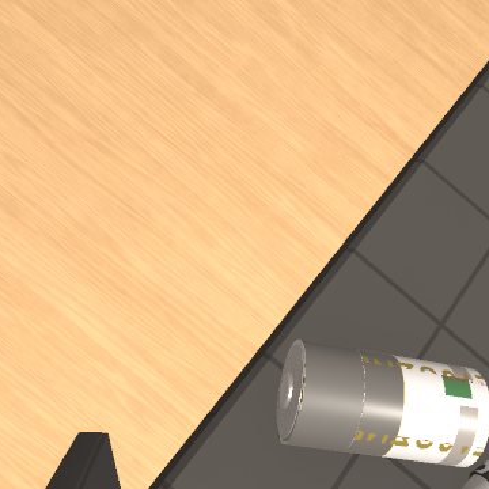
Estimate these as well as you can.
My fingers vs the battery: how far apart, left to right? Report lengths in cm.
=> Right: 1.1 centimeters
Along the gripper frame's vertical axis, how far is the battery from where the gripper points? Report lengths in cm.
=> Up: 0.6 centimeters
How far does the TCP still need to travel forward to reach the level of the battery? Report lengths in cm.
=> 1.2 centimeters
